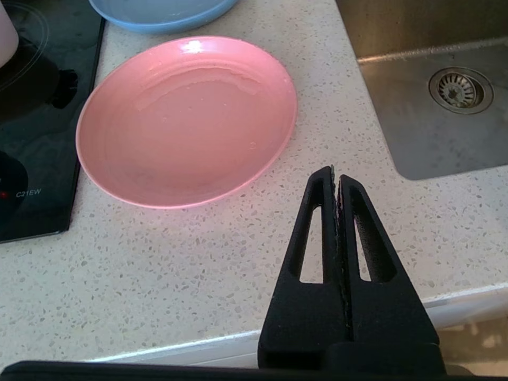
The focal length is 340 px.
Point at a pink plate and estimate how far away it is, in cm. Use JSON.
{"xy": [188, 118], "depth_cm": 34.5}
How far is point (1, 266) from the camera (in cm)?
28.6
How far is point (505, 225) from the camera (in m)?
0.28
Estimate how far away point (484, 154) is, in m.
0.56
